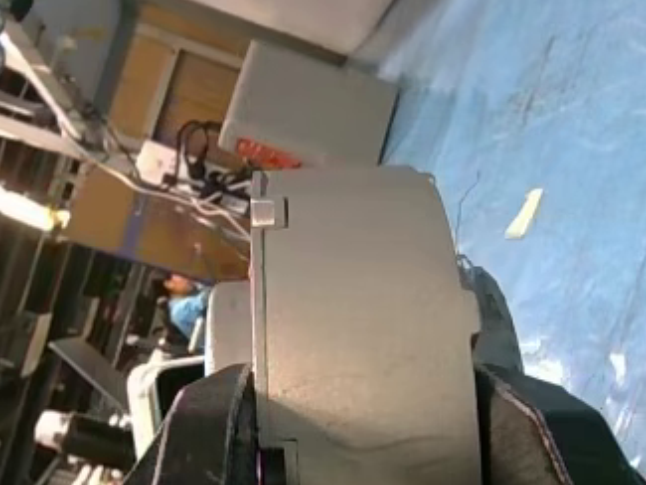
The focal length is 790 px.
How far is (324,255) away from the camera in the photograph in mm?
98

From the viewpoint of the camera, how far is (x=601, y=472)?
6.9cm

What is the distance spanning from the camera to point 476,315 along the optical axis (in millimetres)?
93

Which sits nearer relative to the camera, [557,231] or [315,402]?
[315,402]

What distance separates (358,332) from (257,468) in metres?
0.020

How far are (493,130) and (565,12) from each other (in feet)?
0.264

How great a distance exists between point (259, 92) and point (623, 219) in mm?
570

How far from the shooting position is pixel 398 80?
2.817 feet

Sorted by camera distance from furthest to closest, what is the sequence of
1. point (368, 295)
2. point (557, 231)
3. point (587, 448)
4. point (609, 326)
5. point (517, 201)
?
1. point (517, 201)
2. point (557, 231)
3. point (609, 326)
4. point (368, 295)
5. point (587, 448)

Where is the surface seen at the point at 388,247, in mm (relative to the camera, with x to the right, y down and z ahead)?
(8, 1, 99)

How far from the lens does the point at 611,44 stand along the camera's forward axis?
1.199 ft

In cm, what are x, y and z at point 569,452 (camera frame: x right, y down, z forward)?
(2.2, 1.9, 7.1)

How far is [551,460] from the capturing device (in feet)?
0.232

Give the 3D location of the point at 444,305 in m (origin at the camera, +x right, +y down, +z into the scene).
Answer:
(0.014, 0.008, 0.093)

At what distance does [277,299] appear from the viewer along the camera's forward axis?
9.4cm

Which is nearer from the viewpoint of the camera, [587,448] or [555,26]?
[587,448]

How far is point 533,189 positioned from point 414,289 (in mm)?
318

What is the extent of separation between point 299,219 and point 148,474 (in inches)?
1.68

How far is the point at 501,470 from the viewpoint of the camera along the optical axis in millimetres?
82

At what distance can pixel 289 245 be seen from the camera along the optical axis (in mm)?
99

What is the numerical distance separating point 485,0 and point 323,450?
0.579m

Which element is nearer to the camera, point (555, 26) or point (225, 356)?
point (225, 356)

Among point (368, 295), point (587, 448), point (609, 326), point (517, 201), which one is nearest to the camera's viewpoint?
point (587, 448)
